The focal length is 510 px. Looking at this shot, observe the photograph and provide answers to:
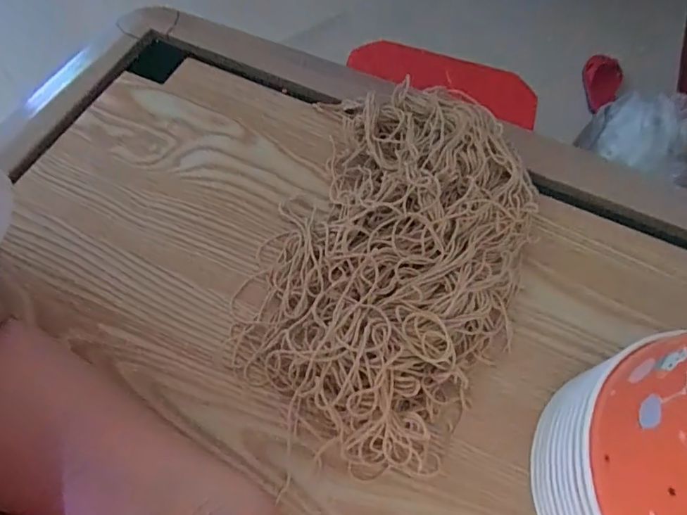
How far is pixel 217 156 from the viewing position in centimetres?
43.1

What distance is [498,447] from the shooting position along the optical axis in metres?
0.331

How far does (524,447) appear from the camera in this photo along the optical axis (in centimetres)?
33.2

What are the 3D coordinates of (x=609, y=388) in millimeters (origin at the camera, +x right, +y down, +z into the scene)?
(141, 69, 267)

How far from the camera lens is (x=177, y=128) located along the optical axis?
17.52 inches

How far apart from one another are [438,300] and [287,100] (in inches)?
9.55

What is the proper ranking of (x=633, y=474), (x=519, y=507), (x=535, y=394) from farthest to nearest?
(x=535, y=394) → (x=519, y=507) → (x=633, y=474)

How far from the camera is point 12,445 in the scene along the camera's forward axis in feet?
0.863

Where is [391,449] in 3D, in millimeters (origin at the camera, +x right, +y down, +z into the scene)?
(30, 118, 310)

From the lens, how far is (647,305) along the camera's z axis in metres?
0.385

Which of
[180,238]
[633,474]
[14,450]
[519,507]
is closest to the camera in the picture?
[633,474]

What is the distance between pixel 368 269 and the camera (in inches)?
13.63

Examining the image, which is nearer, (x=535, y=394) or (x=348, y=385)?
(x=348, y=385)

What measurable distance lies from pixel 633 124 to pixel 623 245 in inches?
16.04

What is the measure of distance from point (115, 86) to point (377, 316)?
13.08 inches

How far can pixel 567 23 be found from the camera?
993mm

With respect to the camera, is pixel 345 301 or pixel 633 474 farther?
pixel 345 301

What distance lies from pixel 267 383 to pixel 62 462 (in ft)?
0.410

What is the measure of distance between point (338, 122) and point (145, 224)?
185mm

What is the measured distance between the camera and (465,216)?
35.6cm

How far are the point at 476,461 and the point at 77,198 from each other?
359 millimetres

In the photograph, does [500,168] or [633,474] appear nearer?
[633,474]

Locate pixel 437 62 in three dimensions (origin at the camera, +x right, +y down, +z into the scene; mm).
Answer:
(150, -313, 809)
